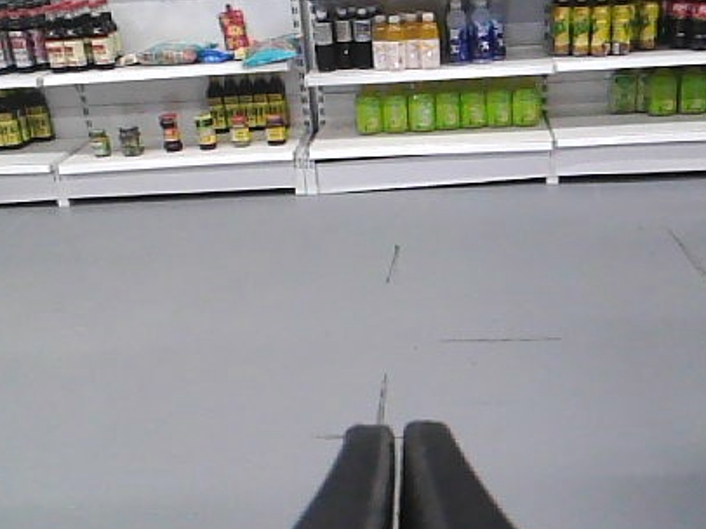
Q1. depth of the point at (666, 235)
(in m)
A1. 2.58

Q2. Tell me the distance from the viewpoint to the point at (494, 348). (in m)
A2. 2.03

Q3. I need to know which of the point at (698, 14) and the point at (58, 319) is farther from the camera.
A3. point at (698, 14)

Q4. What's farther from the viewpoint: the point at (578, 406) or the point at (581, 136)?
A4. point at (581, 136)

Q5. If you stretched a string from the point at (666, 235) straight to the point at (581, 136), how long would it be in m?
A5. 0.65

